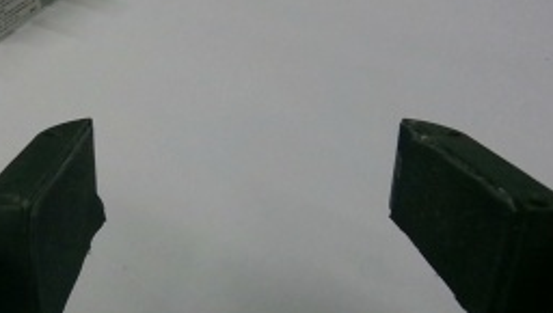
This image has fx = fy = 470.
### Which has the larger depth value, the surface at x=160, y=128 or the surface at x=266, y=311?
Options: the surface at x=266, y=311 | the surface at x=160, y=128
the surface at x=160, y=128

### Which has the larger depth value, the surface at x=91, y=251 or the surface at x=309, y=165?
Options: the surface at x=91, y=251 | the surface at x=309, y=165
the surface at x=309, y=165

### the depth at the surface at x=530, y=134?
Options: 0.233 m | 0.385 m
0.233 m

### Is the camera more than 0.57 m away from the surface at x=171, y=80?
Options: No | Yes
No

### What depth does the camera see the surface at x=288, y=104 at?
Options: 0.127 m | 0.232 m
0.232 m

